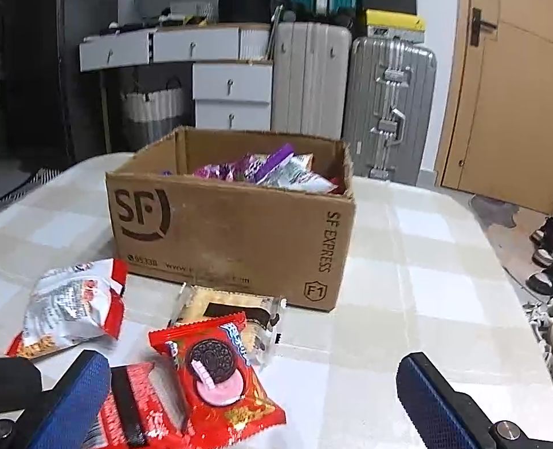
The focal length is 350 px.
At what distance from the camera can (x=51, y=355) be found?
21.8 cm

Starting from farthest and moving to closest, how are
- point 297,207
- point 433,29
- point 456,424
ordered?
point 433,29 > point 297,207 > point 456,424

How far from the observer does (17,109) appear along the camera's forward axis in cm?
168.8

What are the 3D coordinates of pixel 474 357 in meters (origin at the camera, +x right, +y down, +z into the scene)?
(0.171, 0.108, 0.251)

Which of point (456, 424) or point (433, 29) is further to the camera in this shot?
point (433, 29)

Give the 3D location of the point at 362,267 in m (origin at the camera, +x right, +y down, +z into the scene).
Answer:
(0.089, 0.043, 0.356)

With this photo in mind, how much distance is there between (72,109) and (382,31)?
159.4 cm

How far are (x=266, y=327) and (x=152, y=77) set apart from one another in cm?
171.5

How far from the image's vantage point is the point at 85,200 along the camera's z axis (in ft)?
1.486

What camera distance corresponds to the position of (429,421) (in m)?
0.079

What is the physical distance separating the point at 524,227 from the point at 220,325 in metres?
2.011

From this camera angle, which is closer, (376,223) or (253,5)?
(376,223)

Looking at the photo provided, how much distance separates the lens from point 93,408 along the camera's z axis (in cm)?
8.2

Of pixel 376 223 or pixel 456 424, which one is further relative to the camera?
pixel 376 223

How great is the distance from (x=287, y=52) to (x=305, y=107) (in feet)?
0.833

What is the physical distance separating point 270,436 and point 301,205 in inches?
6.14

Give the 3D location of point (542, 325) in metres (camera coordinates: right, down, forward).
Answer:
(0.862, 0.291, 0.854)

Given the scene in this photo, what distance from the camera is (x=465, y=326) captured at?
0.284 m

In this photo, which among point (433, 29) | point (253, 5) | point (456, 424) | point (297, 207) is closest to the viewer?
point (456, 424)

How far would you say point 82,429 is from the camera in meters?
0.073

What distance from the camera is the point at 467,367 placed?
0.242 metres

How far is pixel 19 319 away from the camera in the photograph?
246 millimetres

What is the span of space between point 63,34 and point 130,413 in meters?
1.969
